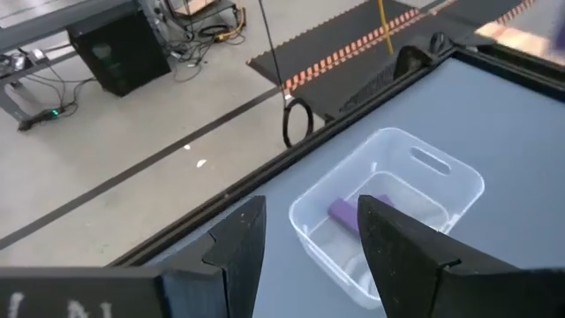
Give me the range from the camera to the surface at (250, 52). Measure in m. Just the number.
Answer: 2.41
Give me the range from the camera to the surface at (255, 60). Measure in m. Just the number.
Answer: 2.32
Give me the range from the camera to the surface at (199, 115). Measure in m. Just the number.
Answer: 1.98
Give me the range from the camera to the surface at (500, 20). Measure in m. Just the number.
Answer: 2.22
Give me the range from the camera to the surface at (125, 208). Measure in m. Just the number.
Answer: 1.56
Give me the range from the camera to the surface at (513, 226). Measure in m. Just the number.
Answer: 0.36
What is the distance between the camera and the surface at (531, 185), in m? Just the number.
Answer: 0.39
